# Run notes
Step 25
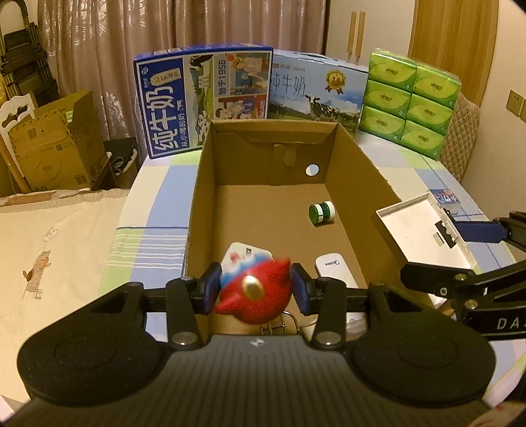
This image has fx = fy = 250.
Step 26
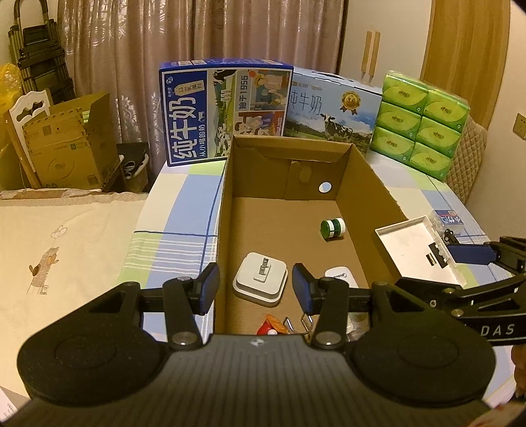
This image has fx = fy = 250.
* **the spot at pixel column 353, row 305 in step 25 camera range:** 0.09 m
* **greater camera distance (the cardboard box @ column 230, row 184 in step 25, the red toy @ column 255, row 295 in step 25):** the cardboard box
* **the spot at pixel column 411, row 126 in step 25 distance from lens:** 0.56 m
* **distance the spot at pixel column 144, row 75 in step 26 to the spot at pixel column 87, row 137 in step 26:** 0.74 m
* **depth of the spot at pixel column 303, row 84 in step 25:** 0.53 m
